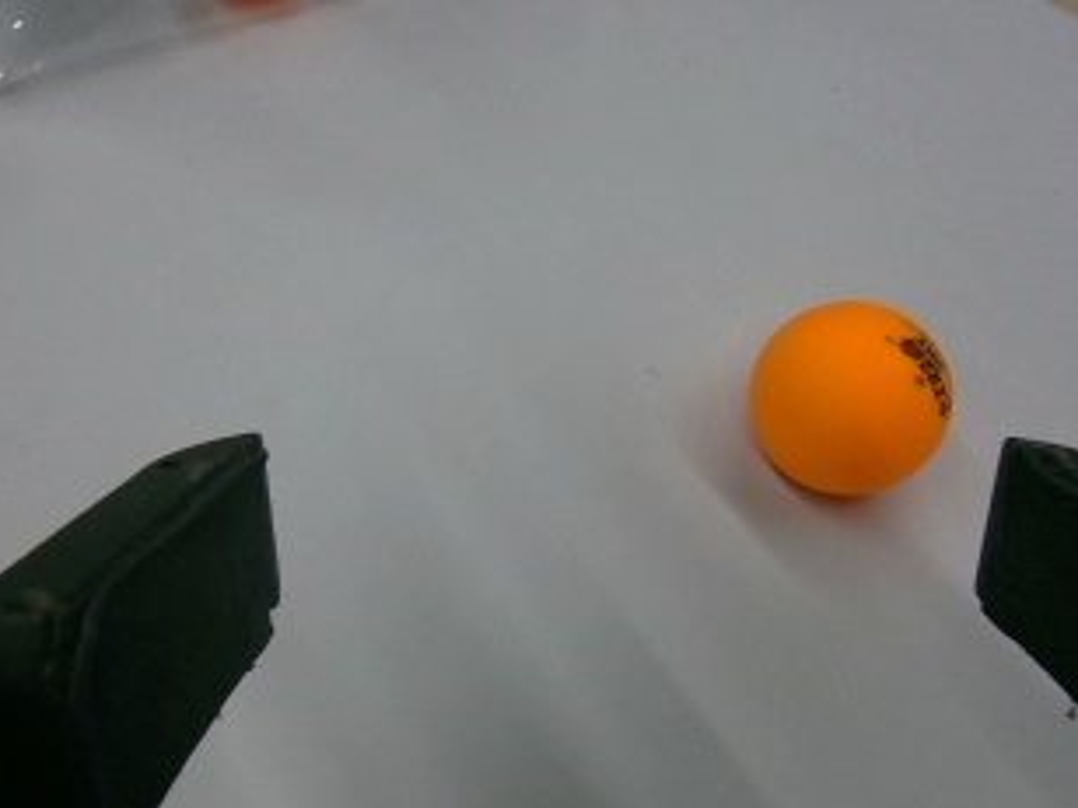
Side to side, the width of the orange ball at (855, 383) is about 3.7 centimetres.
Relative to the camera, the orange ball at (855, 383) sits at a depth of 14.1 centimetres.
